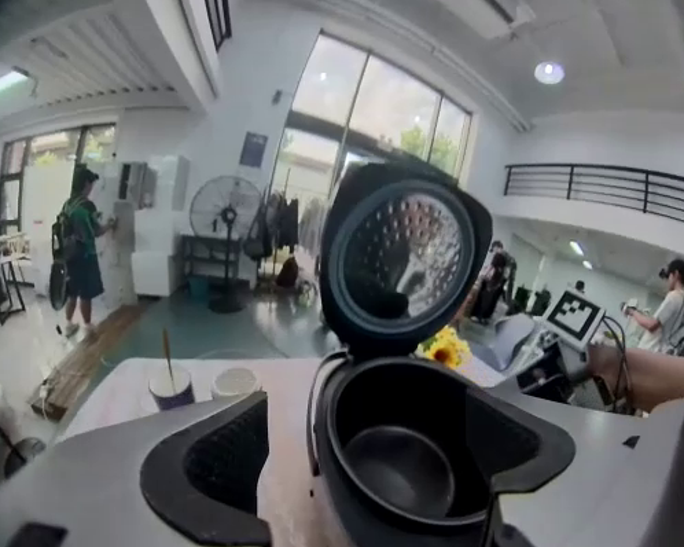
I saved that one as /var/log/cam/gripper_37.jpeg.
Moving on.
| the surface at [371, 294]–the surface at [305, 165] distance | 3370 millimeters. |
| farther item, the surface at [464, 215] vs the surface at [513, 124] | The surface at [513, 124]. |
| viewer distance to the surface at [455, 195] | 254 millimeters. |
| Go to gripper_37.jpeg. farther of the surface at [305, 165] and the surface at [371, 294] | The surface at [305, 165]. |
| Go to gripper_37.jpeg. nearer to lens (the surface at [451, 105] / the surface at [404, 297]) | The surface at [404, 297]. |
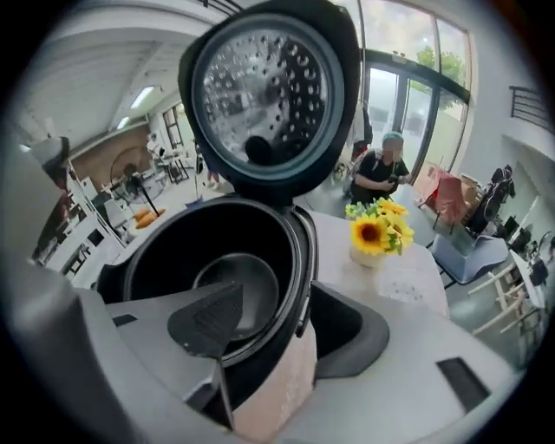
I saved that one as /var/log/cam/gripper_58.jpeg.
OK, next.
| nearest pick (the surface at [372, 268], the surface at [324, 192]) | The surface at [372, 268]. |
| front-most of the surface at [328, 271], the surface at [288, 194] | The surface at [288, 194]. |
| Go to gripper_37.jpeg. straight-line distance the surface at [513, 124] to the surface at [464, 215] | 6176 millimeters. |
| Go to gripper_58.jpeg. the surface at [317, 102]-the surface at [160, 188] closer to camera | The surface at [317, 102]. |
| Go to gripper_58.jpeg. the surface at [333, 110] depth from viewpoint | 106 millimeters. |
